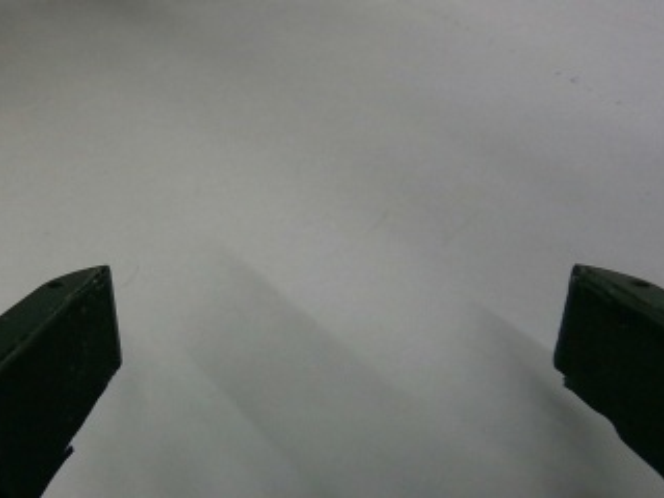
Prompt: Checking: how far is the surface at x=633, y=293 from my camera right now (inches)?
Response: approximately 2.8 in

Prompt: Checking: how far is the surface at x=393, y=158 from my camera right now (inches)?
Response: approximately 5.6 in

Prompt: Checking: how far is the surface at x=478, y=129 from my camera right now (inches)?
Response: approximately 5.8 in

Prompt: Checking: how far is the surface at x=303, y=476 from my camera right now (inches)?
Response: approximately 4.0 in

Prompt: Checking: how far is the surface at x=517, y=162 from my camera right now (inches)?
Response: approximately 5.5 in

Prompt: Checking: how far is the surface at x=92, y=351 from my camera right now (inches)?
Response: approximately 2.9 in

